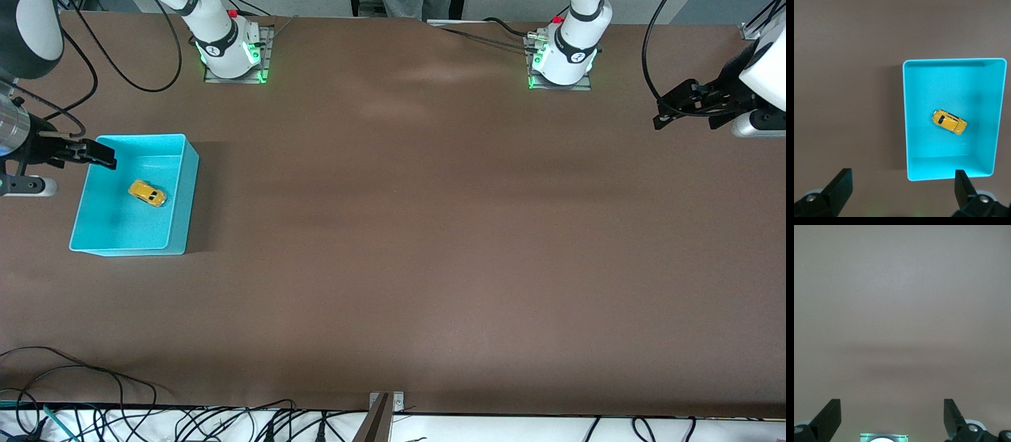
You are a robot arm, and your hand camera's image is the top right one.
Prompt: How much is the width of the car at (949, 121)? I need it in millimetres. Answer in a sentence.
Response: Width-wise, the car at (949, 121) comes in at 45 mm.

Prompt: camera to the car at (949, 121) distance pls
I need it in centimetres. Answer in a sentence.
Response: From where the picture was taken, the car at (949, 121) is about 51.2 cm away.

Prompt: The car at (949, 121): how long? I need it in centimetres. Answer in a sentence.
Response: The maximum extent of the car at (949, 121) is roughly 10.7 cm.

